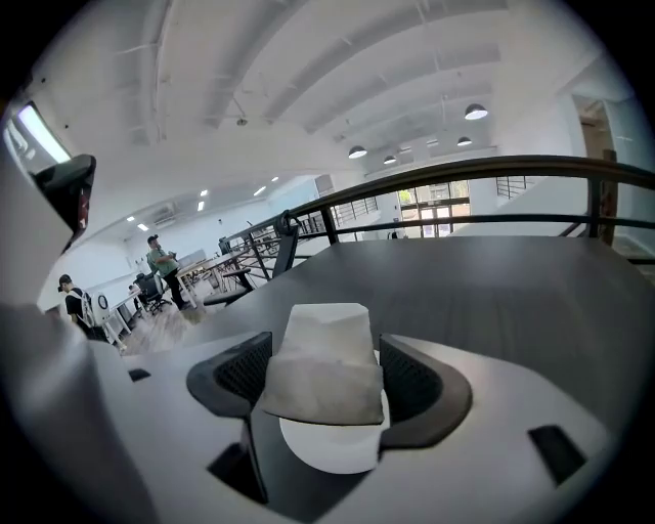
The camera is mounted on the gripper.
<question>Need the farther of the spot at pixel (282, 225) and the spot at pixel (224, 165) from the camera.</question>
<answer>spot at pixel (224, 165)</answer>
<question>Need the farther of the spot at pixel (391, 122) and the spot at pixel (340, 255) from the camera.</question>
<answer>spot at pixel (391, 122)</answer>
<question>Need the farther of the spot at pixel (389, 123) and the spot at pixel (263, 143) from the camera.</question>
<answer>spot at pixel (389, 123)</answer>
<question>Tell me the distance from the viewpoint to the spot at pixel (431, 133). Give it in metres. A rough figure will do. Number only.</question>
<answer>4.5</answer>
<question>How distant is the spot at pixel (340, 255) from the spot at pixel (389, 123) (metres)? A rough figure will do. Number only.</question>
<answer>6.6</answer>
